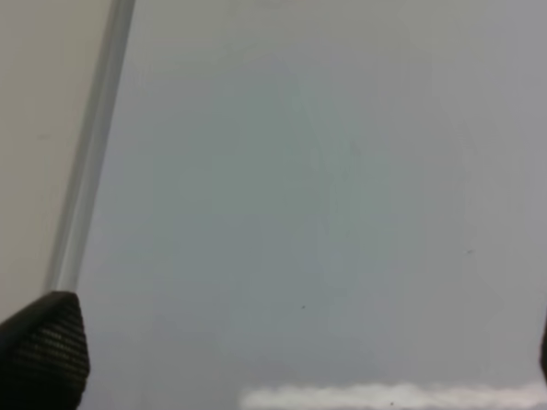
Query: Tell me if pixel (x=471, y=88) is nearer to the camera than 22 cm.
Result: No.
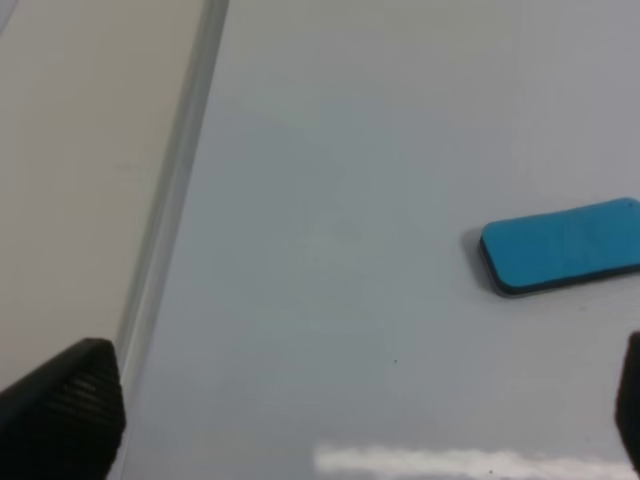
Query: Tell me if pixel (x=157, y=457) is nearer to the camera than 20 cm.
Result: No.
